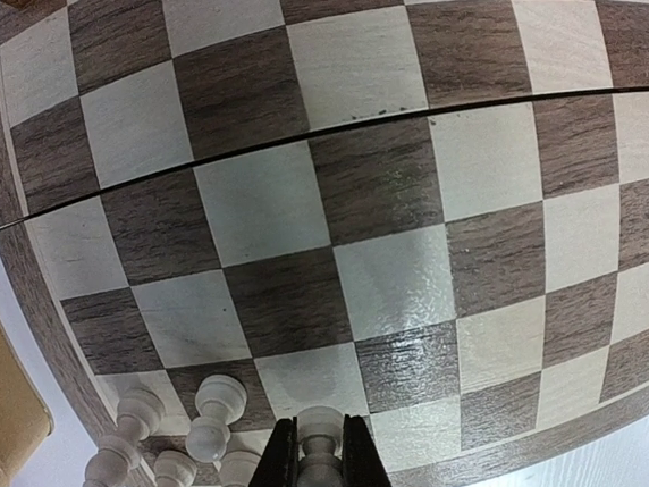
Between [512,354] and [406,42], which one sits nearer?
[406,42]

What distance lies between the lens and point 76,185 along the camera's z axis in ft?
0.317

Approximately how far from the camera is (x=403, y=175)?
3.78 inches

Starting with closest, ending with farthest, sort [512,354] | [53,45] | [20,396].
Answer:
[53,45]
[512,354]
[20,396]

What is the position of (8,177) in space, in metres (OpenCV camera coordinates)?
(-0.103, -0.021, 0.096)

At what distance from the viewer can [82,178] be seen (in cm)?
9.6

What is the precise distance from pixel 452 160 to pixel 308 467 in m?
0.084

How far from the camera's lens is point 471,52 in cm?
8.7

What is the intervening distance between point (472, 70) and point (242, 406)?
0.382ft

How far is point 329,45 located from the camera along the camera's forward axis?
0.285 ft

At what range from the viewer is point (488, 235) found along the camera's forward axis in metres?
0.100

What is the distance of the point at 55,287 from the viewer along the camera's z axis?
0.106 m

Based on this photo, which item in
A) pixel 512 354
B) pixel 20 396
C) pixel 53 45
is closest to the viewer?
pixel 53 45

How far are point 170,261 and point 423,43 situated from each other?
0.089 meters

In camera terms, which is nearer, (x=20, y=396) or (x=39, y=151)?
(x=39, y=151)

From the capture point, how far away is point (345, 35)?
0.086 m

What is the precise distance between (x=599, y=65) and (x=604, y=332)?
0.089 meters

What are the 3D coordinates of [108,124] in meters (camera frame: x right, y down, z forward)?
(-0.060, -0.033, 0.092)

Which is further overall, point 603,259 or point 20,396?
point 20,396

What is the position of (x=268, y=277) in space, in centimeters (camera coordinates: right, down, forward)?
(-1.5, 0.9, 10.4)

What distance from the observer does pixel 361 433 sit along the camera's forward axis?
0.084 metres

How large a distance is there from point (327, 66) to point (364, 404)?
10.0 centimetres

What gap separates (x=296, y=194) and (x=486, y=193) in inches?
1.99
